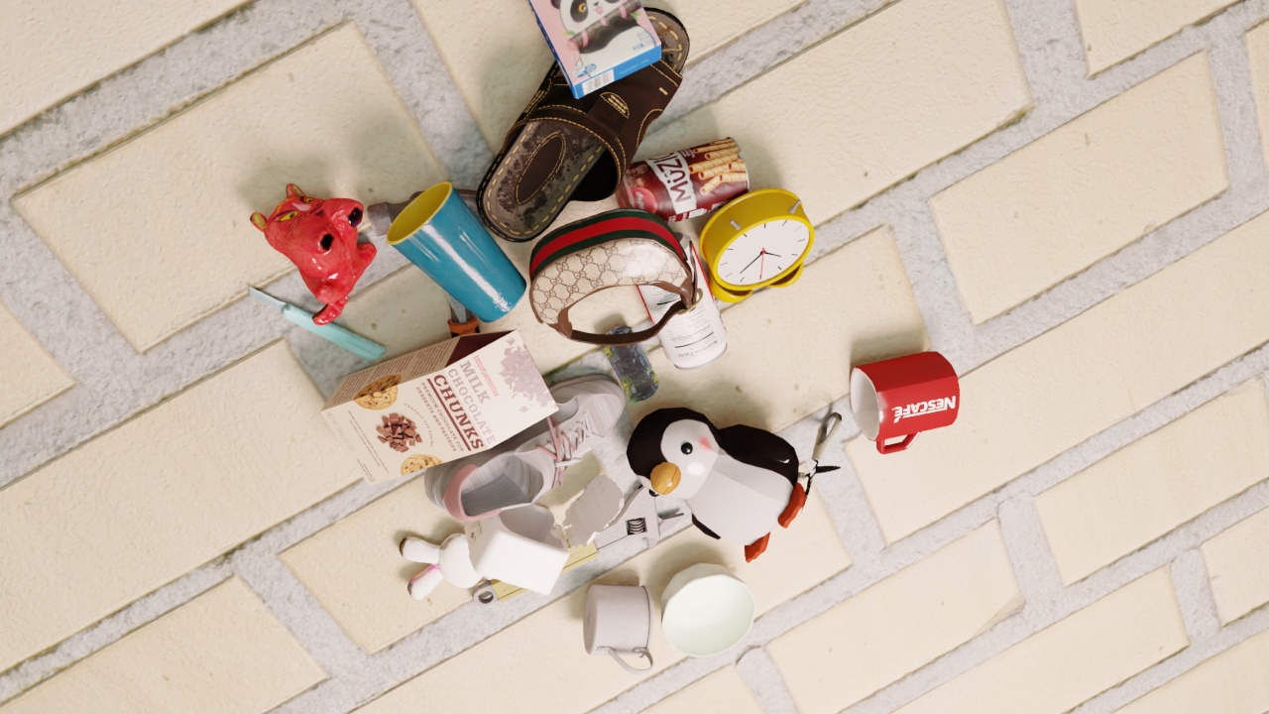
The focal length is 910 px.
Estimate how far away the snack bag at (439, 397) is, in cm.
89.9
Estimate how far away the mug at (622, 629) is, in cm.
105.9
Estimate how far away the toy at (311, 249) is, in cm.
86.5
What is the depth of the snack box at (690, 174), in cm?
90.1
